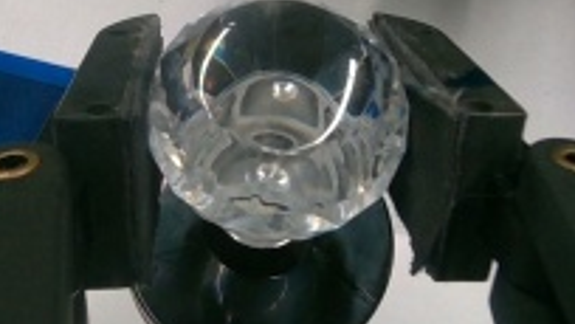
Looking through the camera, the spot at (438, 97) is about 8.8 cm away.
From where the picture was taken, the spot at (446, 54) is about 9.8 cm away.
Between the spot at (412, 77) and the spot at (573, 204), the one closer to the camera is the spot at (573, 204).
